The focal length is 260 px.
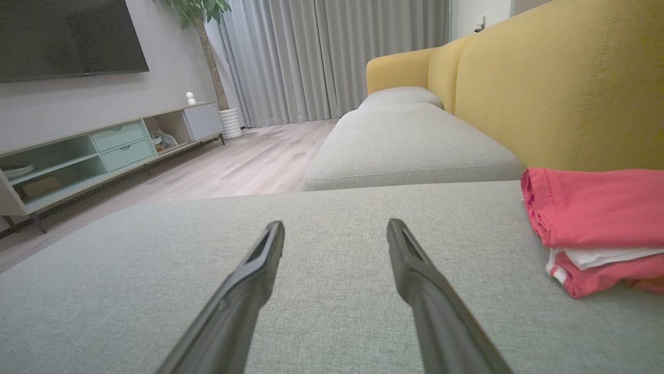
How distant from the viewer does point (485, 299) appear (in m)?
0.204

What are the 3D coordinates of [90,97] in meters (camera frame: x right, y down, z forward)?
(-1.908, -0.866, 1.922)

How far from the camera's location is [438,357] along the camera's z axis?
0.061 meters

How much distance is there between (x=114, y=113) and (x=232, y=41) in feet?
6.939

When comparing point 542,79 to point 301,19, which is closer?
point 542,79

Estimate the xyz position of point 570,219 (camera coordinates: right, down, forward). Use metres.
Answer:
(0.220, 0.011, 0.229)

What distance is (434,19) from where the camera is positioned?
2929mm

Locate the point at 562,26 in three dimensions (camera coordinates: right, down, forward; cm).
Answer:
(46.2, -36.4, 48.3)

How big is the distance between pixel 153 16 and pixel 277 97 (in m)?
1.646

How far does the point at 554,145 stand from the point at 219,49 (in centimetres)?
416.8

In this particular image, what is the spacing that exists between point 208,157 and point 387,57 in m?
2.072

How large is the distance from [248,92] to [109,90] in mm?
1980

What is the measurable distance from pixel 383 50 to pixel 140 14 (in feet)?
8.605

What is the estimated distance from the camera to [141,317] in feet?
0.798

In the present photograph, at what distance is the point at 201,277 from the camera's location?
279 mm

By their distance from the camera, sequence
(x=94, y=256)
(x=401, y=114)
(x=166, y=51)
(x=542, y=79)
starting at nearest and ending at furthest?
(x=94, y=256) < (x=542, y=79) < (x=401, y=114) < (x=166, y=51)

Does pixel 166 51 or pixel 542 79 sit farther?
pixel 166 51

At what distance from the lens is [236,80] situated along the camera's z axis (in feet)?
12.302

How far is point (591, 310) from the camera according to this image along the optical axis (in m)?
0.183

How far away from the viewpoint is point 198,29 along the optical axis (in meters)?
2.857

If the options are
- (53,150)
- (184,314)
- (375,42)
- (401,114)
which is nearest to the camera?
(184,314)

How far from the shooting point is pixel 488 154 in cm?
60.4

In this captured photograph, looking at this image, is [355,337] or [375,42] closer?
[355,337]
